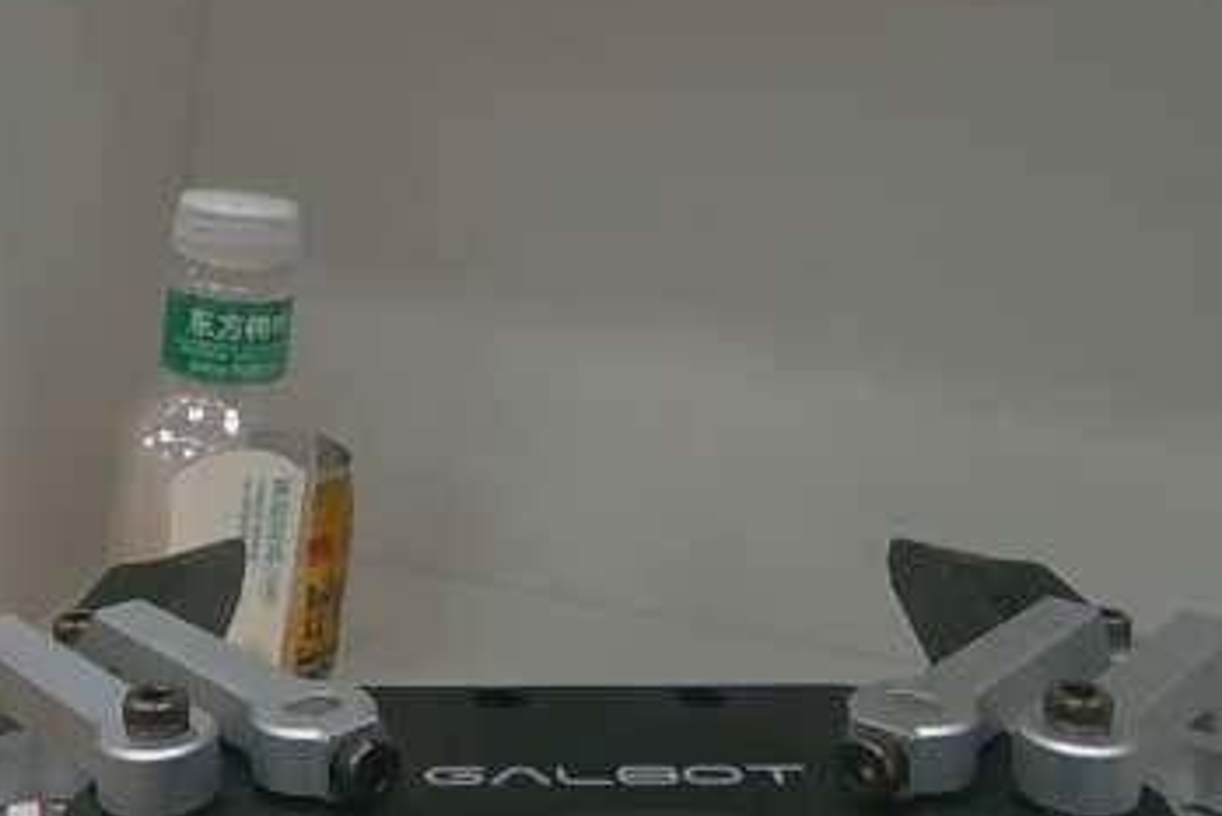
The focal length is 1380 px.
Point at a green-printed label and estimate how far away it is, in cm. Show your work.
Location: (218, 337)
Edges: (167, 335), (290, 344)
Apparent size = sqrt((290 - 167)^2 + (344 - 335)^2) = 123 px
Actual size: about 3.9 cm
Depth = focal length * actual size / apparent size = 1380 * 3.9 / 123 = 43.8 cm
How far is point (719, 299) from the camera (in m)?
0.64
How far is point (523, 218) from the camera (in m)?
0.64
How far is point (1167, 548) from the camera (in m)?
0.62
